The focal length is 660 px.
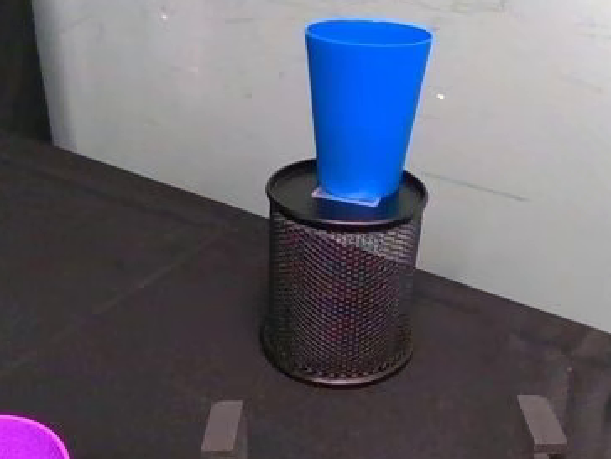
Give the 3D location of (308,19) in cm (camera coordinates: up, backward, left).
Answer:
(23.9, -74.4, -0.3)

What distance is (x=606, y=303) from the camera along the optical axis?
2.177 feet

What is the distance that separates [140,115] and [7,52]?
0.635 ft

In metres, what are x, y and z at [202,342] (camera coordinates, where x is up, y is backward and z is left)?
(-0.064, -0.385, 0.059)

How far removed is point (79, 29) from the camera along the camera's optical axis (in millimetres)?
987

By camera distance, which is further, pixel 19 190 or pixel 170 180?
pixel 170 180

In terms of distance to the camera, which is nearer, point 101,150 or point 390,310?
point 390,310

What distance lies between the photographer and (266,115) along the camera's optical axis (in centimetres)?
83.6

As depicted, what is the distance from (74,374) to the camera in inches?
14.10

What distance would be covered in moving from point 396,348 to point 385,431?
5.0 centimetres

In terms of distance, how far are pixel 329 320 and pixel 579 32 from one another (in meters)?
0.404

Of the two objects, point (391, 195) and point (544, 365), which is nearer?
point (391, 195)

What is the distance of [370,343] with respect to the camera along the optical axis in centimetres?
34.3

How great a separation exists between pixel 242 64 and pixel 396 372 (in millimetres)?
560

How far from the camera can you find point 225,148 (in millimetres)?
900

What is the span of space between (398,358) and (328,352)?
4.5 cm

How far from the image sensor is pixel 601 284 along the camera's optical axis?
659mm

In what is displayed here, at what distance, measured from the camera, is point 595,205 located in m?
0.631

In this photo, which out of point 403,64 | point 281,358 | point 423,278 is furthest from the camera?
point 423,278

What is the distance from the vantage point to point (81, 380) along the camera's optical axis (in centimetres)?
35.4

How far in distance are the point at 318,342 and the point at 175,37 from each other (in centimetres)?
64.4

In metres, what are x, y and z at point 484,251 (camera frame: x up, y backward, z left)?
(-0.024, -0.725, -0.198)

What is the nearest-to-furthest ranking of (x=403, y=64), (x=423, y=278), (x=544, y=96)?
(x=403, y=64) < (x=423, y=278) < (x=544, y=96)
